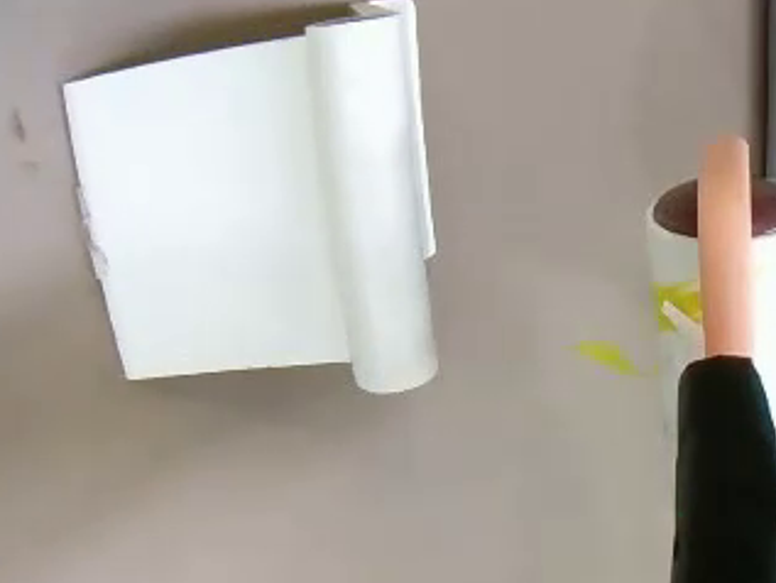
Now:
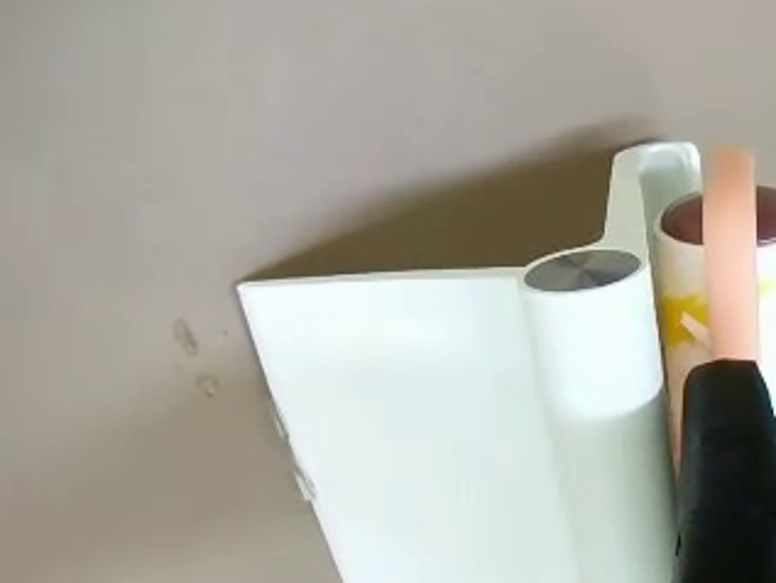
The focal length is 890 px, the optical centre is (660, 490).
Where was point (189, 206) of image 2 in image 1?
[34, 16]
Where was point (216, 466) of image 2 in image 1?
[27, 243]
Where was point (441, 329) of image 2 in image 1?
[238, 90]
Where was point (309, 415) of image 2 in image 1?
[111, 190]
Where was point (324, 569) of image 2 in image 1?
[107, 348]
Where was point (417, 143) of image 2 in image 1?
out of view
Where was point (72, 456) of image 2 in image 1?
out of view
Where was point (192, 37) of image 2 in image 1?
out of view
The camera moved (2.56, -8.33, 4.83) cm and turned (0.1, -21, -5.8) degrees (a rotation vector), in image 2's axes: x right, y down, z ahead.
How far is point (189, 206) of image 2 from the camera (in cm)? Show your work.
In image 1: (34, 16)
Lens distortion: too large to triangulate
Depth by eye: about 19.0 cm
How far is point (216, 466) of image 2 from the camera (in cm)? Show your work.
In image 1: (27, 243)
Lens distortion: too large to triangulate
Depth by eye: about 22.1 cm
